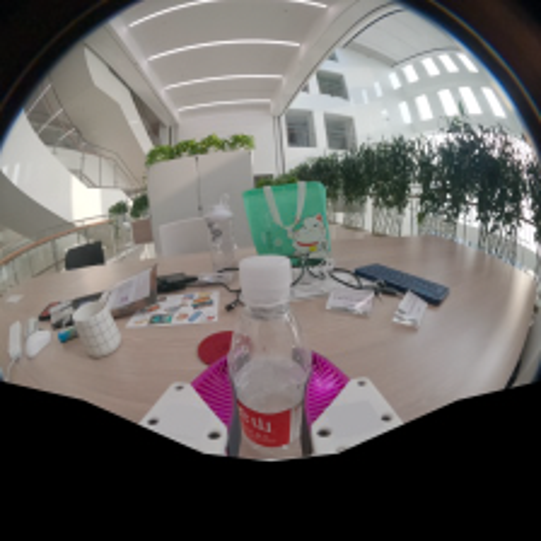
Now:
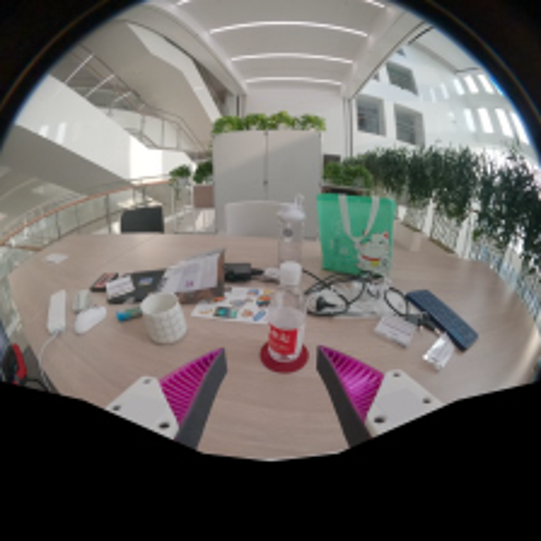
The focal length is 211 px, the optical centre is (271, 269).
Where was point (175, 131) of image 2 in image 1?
[111, 168]
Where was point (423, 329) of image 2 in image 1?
[383, 296]
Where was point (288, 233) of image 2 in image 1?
[217, 233]
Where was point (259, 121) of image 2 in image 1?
[189, 148]
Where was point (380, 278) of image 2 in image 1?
[322, 262]
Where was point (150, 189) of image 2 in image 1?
[92, 231]
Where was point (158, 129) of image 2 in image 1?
[96, 167]
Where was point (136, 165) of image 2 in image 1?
[77, 206]
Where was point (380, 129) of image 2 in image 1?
[310, 141]
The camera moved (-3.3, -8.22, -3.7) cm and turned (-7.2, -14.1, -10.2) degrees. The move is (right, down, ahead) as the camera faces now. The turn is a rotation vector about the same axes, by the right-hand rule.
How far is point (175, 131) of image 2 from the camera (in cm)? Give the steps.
In image 1: (111, 168)
Lens distortion: too large to triangulate
Depth ≈ 410.8 cm
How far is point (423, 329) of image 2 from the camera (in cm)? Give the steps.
In image 1: (383, 296)
Lens distortion: too large to triangulate
Depth ≈ 39.7 cm
